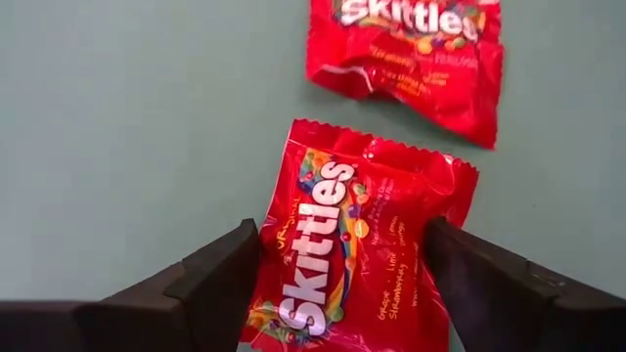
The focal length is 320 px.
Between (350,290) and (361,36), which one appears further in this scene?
(361,36)

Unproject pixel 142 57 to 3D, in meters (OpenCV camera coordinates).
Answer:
(-0.075, -0.053, 0.135)

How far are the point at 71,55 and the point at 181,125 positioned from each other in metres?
0.065

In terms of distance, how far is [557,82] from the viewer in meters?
0.121

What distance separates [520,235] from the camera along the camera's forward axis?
0.346ft

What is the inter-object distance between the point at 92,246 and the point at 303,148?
8.4 centimetres

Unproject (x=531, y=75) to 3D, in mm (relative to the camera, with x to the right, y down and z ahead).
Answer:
(85, -41, 123)

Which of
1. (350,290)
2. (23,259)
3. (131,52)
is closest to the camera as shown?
(350,290)

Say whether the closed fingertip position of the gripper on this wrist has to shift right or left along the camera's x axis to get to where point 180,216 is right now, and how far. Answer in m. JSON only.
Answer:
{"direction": "left", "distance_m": 0.059}

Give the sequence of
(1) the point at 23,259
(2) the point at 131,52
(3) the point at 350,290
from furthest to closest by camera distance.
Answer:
1. (2) the point at 131,52
2. (1) the point at 23,259
3. (3) the point at 350,290

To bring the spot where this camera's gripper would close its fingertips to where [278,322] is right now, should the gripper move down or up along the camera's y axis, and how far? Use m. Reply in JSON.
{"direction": "down", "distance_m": 0.022}

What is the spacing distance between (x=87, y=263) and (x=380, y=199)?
10.4 centimetres

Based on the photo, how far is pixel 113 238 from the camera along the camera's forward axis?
113 millimetres

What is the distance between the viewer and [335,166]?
0.326ft

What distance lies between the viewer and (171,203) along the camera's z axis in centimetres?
11.5

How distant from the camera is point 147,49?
0.136m

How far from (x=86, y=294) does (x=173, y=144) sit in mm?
60

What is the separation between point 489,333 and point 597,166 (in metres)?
0.081

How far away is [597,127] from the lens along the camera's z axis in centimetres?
11.5

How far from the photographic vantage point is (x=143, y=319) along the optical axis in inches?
1.80

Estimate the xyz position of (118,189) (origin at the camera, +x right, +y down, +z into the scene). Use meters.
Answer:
(-0.074, 0.004, 0.118)

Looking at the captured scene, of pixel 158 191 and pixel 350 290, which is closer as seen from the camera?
pixel 350 290

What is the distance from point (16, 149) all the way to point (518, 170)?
19.3 cm

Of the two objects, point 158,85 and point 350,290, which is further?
point 158,85

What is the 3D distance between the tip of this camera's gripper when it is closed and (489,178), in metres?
0.055

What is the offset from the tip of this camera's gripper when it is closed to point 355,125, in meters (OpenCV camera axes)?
(0.005, -0.040, 0.011)

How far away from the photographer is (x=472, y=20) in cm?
12.7
